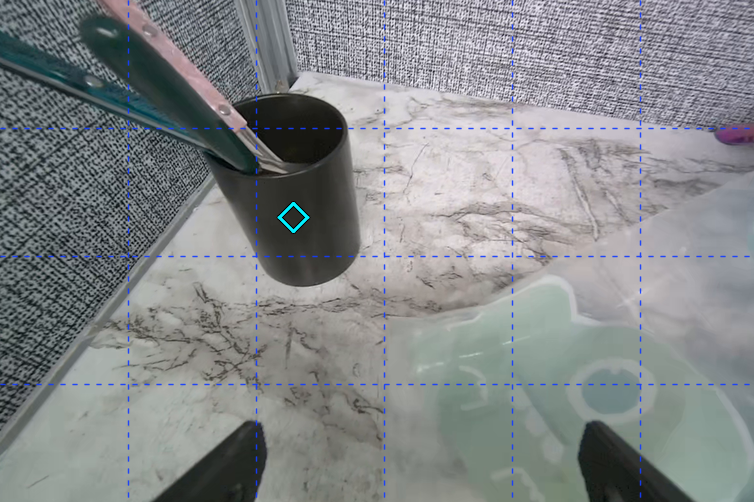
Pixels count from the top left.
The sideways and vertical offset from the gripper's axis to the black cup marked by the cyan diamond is 7 cm to the left and 2 cm up.
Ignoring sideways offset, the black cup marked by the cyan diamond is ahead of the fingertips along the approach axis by 12 cm.
